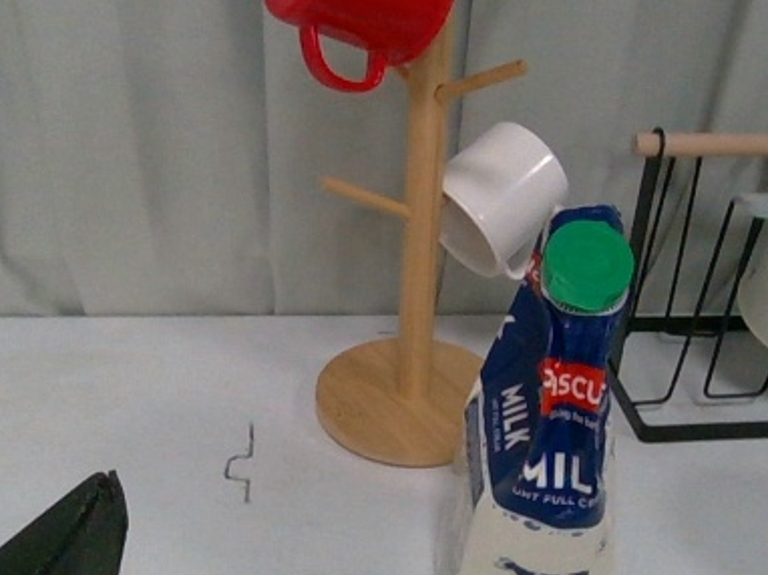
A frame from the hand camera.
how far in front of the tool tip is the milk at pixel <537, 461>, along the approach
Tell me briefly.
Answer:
14.1 cm in the pointing direction.
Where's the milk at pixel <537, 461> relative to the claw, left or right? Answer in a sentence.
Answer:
Pretty sure it's right.
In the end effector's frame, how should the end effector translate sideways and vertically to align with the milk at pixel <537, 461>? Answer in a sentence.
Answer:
It's 5.2 cm right and 11.8 cm down in the gripper's frame.
